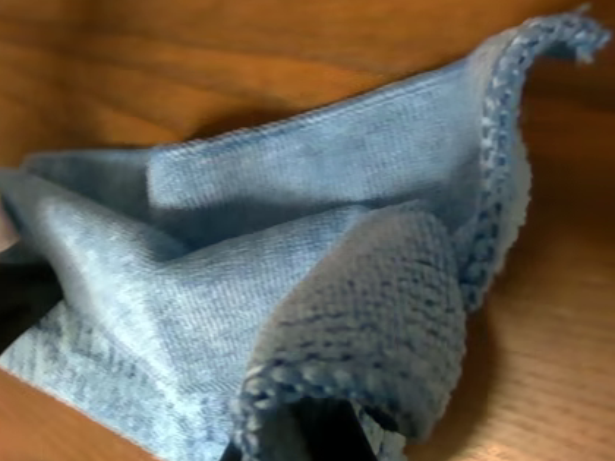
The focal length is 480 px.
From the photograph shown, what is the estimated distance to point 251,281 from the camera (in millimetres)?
149

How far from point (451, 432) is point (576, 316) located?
0.05m

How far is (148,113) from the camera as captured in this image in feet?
0.60

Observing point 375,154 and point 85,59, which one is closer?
point 375,154

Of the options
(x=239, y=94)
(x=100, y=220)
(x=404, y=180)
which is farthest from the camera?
(x=100, y=220)

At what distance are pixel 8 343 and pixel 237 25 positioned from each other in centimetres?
17.1

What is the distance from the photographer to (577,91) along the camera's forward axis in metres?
0.11

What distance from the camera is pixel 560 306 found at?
0.381 ft

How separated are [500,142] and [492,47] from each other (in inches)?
0.87

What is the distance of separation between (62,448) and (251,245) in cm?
19.8

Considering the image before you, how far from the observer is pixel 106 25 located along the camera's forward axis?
188mm

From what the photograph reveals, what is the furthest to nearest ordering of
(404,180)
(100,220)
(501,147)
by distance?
(100,220)
(404,180)
(501,147)

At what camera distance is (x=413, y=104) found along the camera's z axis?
0.410 ft

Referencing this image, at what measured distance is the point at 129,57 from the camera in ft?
0.60

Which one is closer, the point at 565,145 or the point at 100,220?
the point at 565,145

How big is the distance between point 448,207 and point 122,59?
14.1 centimetres

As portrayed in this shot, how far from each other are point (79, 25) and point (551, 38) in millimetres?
180

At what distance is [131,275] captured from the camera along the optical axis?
17.1cm

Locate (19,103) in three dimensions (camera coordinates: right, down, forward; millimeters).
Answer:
(-141, -63, 229)

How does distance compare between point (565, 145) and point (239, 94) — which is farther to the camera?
point (239, 94)

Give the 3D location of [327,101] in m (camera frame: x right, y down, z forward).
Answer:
(0.006, -0.038, 0.141)

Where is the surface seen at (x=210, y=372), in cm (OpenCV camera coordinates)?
(-3.4, 4.9, 16.3)

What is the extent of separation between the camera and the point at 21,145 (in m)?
0.23
